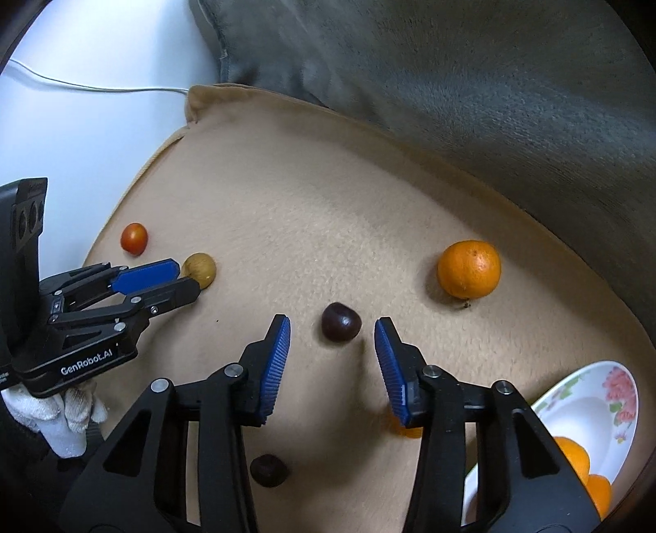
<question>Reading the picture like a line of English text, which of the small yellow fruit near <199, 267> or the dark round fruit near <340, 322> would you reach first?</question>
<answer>the small yellow fruit</answer>
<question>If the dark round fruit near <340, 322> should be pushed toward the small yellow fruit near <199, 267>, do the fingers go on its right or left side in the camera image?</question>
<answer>right</answer>
